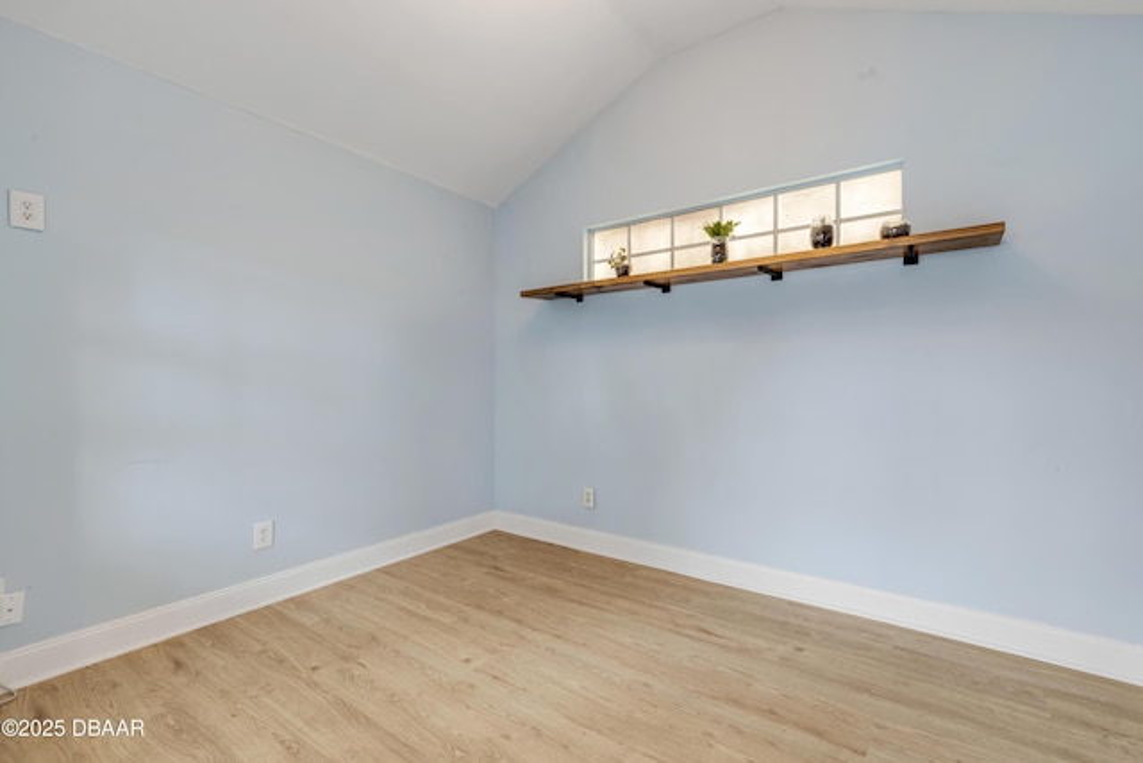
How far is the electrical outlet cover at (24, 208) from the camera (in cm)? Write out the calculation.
Edge pixels: (26, 191), (26, 230)
True size ≈ 14.3 cm
Size in pixels = 230 - 191 = 39 px
Focal length ≈ 510 px
Depth = focal length * true size / size in pixels = 510 * 14.3 / 39 = 187.0 cm
